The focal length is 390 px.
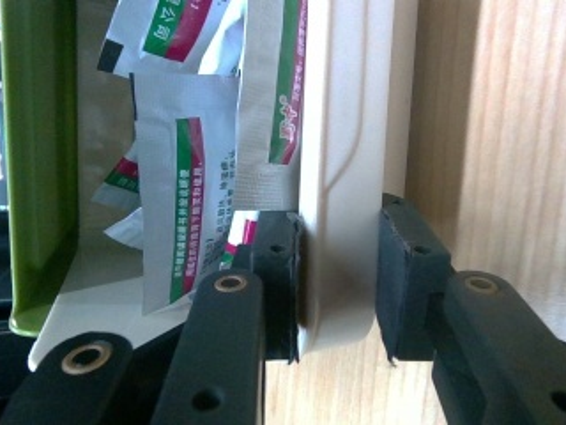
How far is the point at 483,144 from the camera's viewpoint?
4.47 inches

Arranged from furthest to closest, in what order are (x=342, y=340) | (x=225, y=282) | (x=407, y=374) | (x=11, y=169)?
1. (x=407, y=374)
2. (x=11, y=169)
3. (x=342, y=340)
4. (x=225, y=282)

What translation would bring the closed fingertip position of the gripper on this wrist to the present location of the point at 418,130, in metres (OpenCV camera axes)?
(0.036, -0.038, 0.027)

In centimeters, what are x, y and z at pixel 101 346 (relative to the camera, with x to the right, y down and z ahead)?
(-2.8, 2.1, 6.0)

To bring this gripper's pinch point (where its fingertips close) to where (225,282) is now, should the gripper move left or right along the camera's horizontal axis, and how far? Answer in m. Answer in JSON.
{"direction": "left", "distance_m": 0.025}

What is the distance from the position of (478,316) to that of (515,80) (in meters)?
0.076

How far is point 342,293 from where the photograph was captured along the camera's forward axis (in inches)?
3.65

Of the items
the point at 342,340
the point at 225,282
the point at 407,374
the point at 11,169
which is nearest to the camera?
the point at 225,282

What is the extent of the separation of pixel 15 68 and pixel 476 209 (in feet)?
0.486

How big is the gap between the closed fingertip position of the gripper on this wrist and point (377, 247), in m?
0.022

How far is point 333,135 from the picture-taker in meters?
0.089

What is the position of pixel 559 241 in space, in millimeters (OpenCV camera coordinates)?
(70, 7, 93)

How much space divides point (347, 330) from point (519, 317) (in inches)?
1.65

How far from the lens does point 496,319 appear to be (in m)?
0.061

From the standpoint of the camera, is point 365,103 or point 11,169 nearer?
point 365,103

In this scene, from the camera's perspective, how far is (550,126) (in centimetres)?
9.5

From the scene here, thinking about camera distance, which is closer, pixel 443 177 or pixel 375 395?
pixel 443 177

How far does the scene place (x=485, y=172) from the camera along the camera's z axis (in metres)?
0.113

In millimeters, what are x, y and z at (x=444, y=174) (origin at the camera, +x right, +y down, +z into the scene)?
(55, -13, 128)

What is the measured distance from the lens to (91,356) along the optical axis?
0.060 meters

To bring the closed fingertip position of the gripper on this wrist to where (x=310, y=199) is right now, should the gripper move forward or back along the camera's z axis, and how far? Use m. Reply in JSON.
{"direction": "back", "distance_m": 0.021}

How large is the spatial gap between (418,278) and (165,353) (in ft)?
0.160

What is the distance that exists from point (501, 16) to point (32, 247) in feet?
0.532

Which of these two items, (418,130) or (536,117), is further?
(418,130)

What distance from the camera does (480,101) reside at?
0.115 metres

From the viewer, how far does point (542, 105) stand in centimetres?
9.7

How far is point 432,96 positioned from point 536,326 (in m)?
0.094
